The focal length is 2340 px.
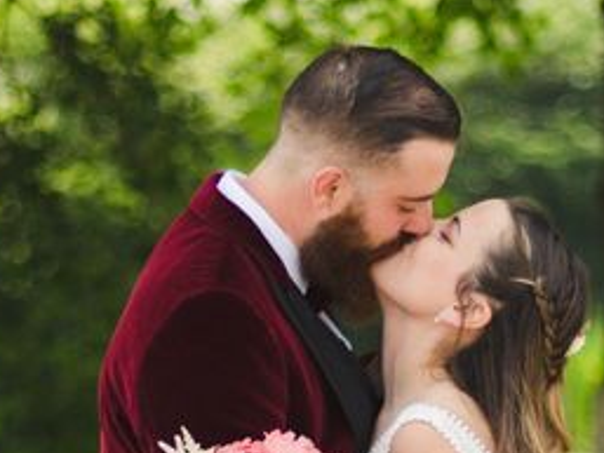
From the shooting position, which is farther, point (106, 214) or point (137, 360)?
point (106, 214)

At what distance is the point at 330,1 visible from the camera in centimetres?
1067

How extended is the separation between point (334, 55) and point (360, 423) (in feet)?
2.02

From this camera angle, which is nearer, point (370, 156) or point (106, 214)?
point (370, 156)

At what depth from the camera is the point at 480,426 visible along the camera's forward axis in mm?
3868

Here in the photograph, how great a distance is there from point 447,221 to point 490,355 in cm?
24

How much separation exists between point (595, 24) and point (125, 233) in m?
23.5

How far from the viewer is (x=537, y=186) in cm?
3053

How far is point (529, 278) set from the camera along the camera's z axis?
3.91 m

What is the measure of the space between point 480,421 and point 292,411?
0.35 meters

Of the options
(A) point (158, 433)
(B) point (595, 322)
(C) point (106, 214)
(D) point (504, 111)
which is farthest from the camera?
(D) point (504, 111)

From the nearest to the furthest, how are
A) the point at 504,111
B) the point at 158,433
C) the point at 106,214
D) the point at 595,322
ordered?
the point at 158,433 < the point at 106,214 < the point at 595,322 < the point at 504,111

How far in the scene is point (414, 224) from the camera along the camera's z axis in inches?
151

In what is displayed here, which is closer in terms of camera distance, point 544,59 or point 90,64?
point 90,64

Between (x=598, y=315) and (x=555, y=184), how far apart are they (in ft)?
17.5

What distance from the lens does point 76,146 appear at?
10548mm

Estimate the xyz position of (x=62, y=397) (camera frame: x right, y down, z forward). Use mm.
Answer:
(-1014, 726, 10013)

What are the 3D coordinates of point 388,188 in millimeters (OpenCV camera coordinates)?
(140, -60, 3756)

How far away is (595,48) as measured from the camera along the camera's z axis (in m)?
32.8

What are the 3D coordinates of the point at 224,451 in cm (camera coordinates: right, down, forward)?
(-11, 33, 342)

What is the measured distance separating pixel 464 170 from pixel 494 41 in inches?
757

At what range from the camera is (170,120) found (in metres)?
10.5

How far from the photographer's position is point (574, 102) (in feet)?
105
